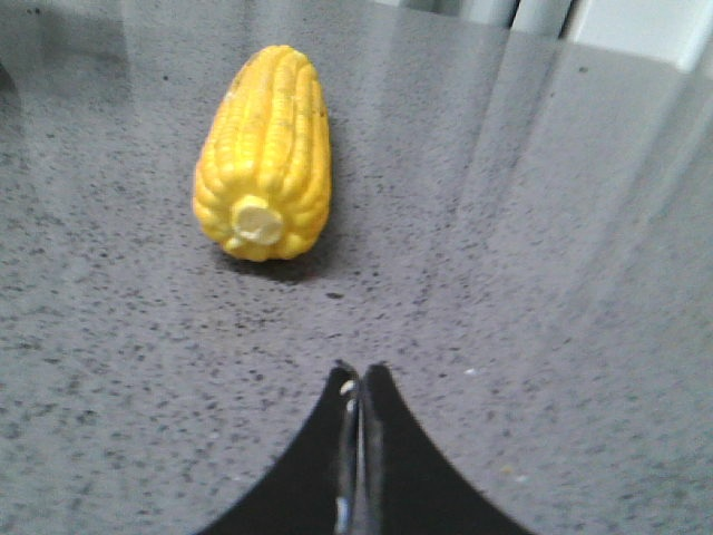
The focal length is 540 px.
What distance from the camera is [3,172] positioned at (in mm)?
232

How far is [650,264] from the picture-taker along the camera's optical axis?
0.865 ft

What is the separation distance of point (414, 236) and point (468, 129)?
0.143m

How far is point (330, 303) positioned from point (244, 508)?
0.439 feet

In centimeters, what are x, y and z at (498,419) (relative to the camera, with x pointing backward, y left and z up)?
(-17.2, -4.3, -5.1)

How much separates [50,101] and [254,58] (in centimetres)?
11.3

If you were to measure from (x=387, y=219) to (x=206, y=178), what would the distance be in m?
0.095

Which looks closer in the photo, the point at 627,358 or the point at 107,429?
the point at 107,429

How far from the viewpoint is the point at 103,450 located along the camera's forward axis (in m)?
0.142

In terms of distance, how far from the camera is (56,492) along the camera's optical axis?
5.18 inches

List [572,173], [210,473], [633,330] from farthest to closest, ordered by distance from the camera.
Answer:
[572,173], [633,330], [210,473]

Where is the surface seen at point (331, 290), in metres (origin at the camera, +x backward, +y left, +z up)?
(-0.208, 0.011, -0.013)

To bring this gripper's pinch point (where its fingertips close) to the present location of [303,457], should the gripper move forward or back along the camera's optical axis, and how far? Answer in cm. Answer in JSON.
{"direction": "back", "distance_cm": 3.7}

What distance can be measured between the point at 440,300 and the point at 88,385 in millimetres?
125

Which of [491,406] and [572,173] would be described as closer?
[491,406]

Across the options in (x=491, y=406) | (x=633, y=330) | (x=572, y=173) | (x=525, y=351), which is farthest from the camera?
(x=572, y=173)

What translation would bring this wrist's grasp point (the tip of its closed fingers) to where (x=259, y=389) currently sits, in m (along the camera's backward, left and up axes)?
(-0.048, 0.031, -0.009)

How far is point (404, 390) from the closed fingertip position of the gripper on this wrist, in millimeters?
60

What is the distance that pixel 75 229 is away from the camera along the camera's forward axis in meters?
0.210

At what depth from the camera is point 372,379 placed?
0.107 m

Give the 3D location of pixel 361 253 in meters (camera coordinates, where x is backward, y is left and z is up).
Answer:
(-0.229, 0.000, 0.001)

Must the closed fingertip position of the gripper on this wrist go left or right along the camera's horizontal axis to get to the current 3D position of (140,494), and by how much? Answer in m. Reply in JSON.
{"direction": "left", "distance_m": 0.054}

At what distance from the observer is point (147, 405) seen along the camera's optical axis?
15.4 cm

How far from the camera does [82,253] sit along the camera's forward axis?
0.200 metres

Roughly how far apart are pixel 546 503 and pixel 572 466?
0.66 inches

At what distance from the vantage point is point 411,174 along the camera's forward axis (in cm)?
29.5
